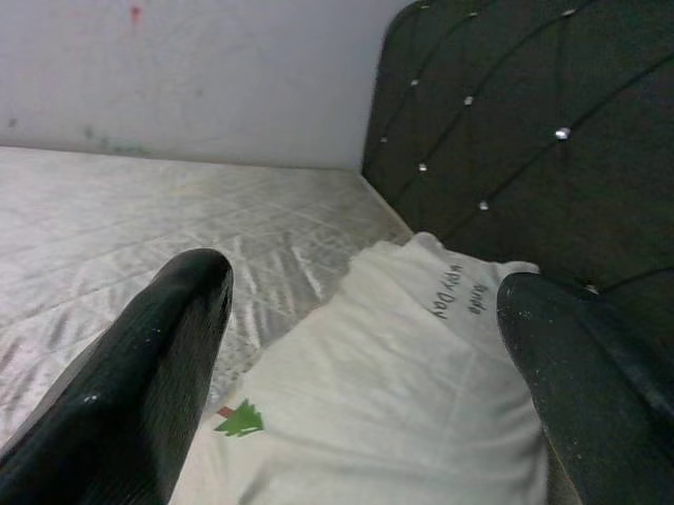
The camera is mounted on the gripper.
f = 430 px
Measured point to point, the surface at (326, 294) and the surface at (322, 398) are 41 centimeters apart.
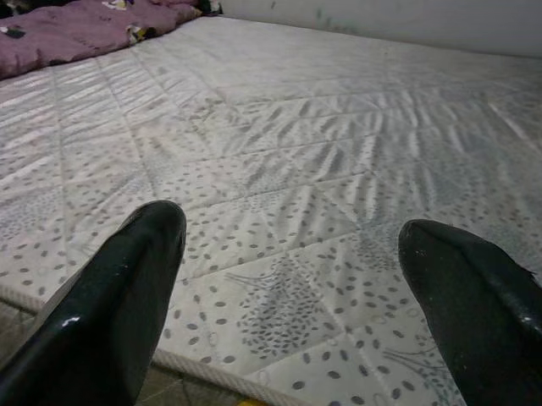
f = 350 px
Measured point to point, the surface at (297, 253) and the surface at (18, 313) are 24 centimeters apart.
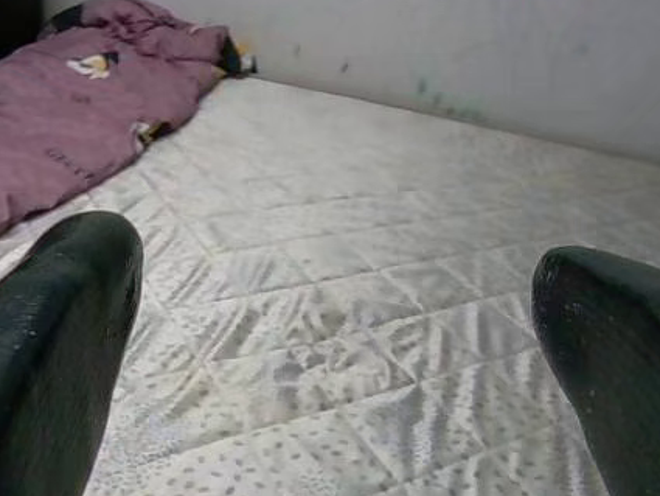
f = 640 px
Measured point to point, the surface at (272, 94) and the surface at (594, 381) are 134 centimeters apart.
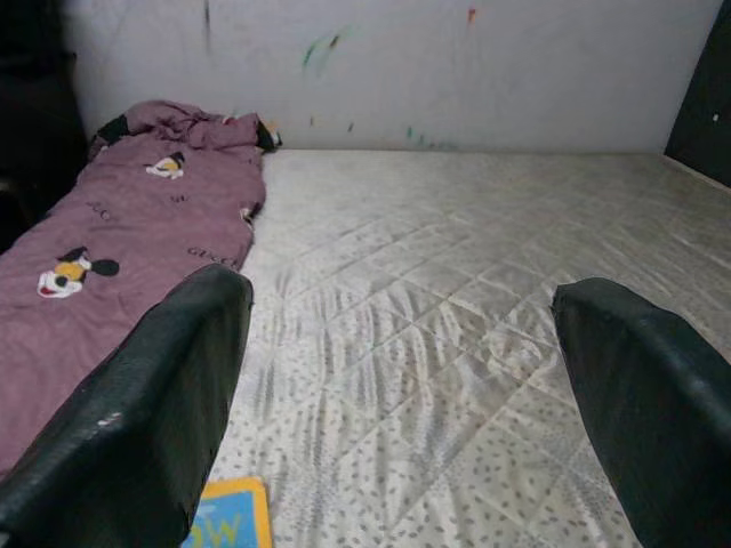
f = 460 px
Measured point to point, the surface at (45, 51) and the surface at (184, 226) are 54 centimeters apart.
